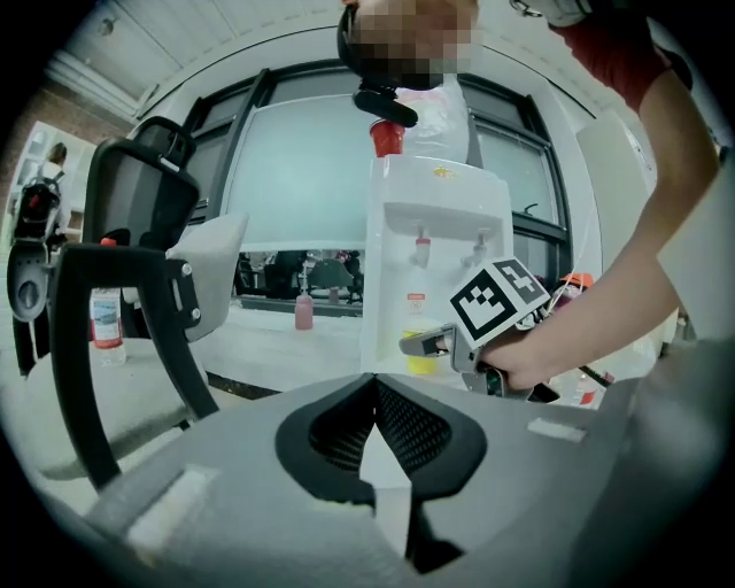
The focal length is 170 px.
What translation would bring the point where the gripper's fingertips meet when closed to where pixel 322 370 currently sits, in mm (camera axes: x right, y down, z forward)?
(-195, 261, 520)

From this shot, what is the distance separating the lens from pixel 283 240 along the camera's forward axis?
3.197 ft

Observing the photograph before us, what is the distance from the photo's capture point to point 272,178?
0.930m

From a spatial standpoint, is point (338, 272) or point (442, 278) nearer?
point (442, 278)

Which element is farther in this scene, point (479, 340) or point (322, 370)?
point (322, 370)

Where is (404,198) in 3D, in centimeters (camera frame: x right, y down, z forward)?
(6.1, -16.0, 27.6)

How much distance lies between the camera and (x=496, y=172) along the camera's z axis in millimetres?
904

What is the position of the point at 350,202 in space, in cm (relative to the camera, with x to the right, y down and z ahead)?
(-11.1, -51.6, 95.0)

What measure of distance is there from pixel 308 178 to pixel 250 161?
1.679ft

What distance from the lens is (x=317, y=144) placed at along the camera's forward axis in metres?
0.908

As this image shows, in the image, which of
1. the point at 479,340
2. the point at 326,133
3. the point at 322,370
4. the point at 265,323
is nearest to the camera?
the point at 479,340

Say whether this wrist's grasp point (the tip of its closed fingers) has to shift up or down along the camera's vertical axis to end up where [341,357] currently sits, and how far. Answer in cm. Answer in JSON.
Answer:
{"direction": "down", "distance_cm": 19.6}

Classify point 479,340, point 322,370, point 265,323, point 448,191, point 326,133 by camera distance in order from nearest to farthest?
point 479,340 → point 448,191 → point 322,370 → point 265,323 → point 326,133

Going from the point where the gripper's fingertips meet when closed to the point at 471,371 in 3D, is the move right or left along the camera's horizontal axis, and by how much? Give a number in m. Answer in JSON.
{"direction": "right", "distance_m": 0.104}

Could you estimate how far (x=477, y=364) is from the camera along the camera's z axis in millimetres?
165

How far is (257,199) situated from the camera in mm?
943

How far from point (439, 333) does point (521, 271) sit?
0.408 ft

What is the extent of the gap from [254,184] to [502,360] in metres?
1.442

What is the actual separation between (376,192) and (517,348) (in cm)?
30.4

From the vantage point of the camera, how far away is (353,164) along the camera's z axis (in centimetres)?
92.4

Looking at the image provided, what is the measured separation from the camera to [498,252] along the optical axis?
11.70 inches

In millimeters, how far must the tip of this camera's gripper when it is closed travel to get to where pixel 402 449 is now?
50

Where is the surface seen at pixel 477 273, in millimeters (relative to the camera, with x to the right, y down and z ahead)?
(112, -17, 163)

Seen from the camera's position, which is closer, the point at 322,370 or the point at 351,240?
the point at 322,370

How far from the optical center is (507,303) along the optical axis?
13.3 centimetres

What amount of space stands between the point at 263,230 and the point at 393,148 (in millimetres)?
1004

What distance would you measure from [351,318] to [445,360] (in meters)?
0.661
